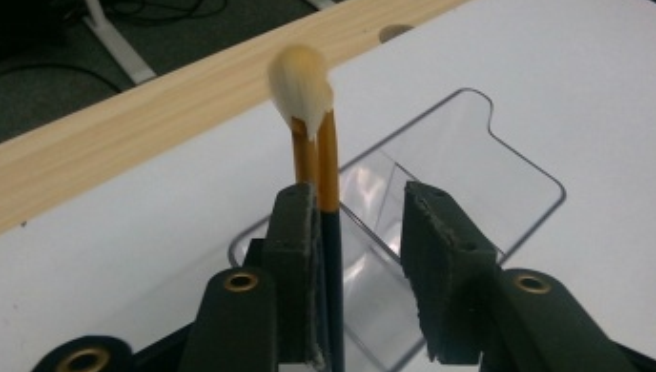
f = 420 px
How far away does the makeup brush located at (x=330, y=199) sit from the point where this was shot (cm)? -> Approx. 13.6 cm.
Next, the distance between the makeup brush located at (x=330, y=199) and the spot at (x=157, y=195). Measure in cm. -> Approx. 16.4 cm.
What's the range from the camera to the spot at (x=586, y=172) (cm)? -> Approx. 29.3 cm.
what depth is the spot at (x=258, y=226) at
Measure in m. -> Approx. 0.247 m.
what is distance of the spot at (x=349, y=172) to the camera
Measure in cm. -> Approx. 16.0 cm.
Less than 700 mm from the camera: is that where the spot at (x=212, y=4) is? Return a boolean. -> False
